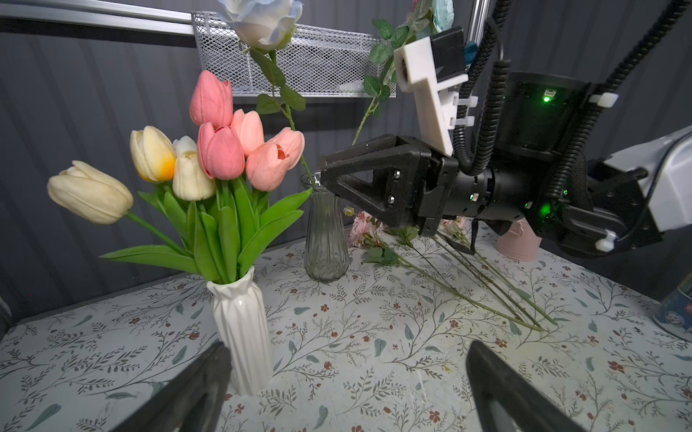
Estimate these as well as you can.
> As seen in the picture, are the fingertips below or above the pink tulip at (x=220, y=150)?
below
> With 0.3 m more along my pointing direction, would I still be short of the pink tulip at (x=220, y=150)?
no
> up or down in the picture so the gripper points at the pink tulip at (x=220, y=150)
up
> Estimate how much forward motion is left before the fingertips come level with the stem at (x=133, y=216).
0.120 m
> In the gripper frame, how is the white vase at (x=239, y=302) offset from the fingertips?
0.122 m to the left, 0.120 m down and 0.143 m forward
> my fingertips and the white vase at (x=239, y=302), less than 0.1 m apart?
no
